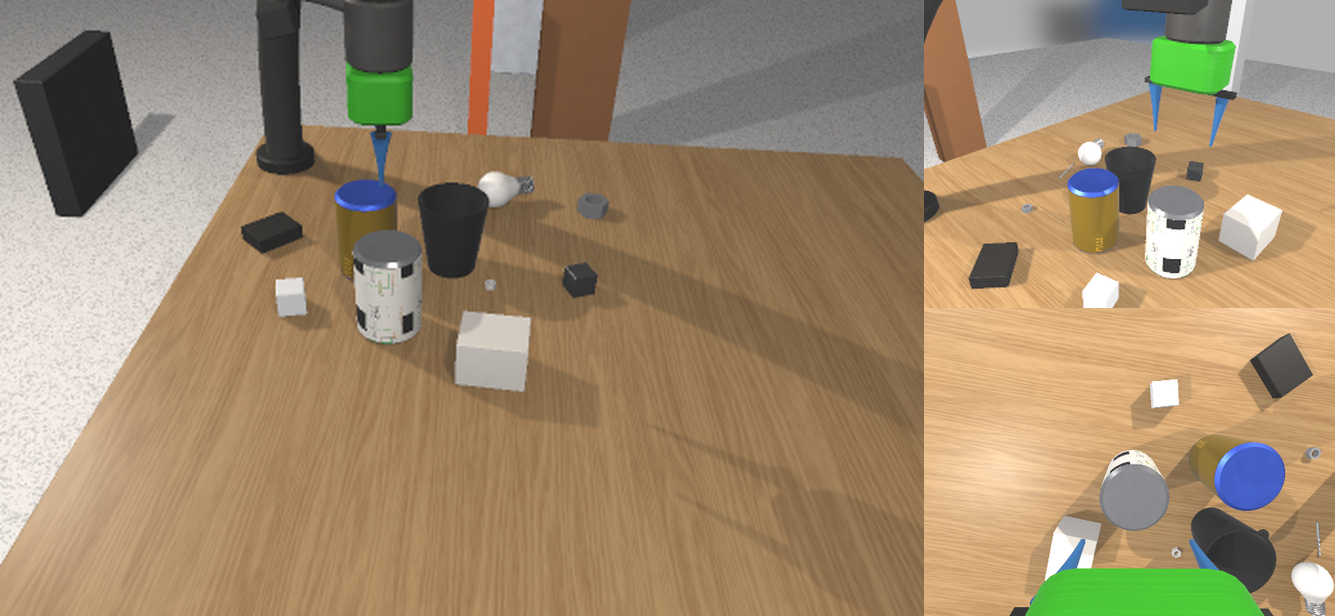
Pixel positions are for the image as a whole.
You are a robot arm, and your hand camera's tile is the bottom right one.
How far into the scene is the nut @ [1176, 554], counting from the camera? Answer in cm. Answer in JSON. Answer: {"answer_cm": 37.6}
For this image, determine the depth of the cup @ [1234, 547]. Answer in cm. Answer in JSON. Answer: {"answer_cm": 34.1}
Checking: how far is the cube @ [1164, 393] from my camera right now? Answer in cm. Answer in JSON. Answer: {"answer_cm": 29.9}
Which would the camera see as farther away: the spot at [1026, 330] or the spot at [1237, 489]? Answer in JSON. Answer: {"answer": "spot at [1026, 330]"}
Estimate the true distance between the cup @ [1234, 547] and the box @ [1069, 540]. Answer in cm. Answer in JSON. Answer: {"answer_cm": 23.5}
